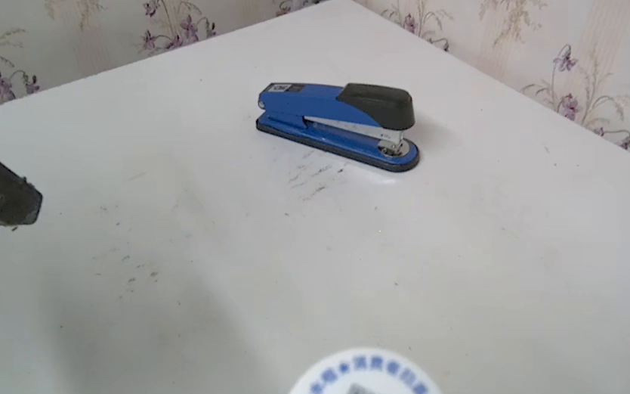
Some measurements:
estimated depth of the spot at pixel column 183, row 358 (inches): 12.6
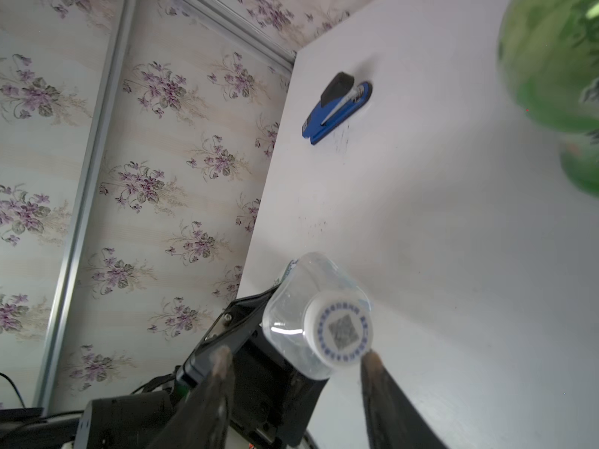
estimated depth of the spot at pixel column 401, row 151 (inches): 14.1
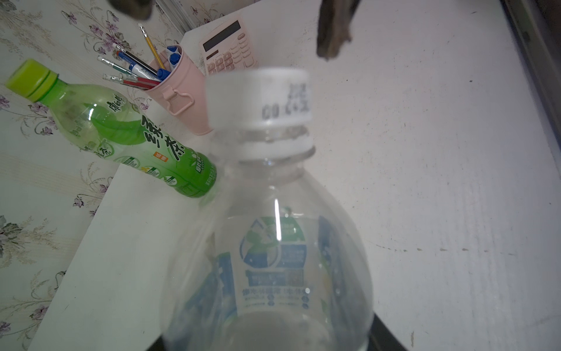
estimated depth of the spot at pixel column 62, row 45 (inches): 16.5
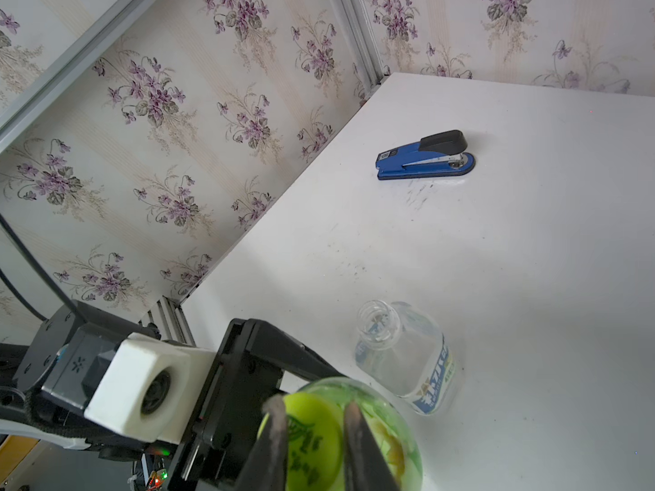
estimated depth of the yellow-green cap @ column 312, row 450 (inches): 3.6
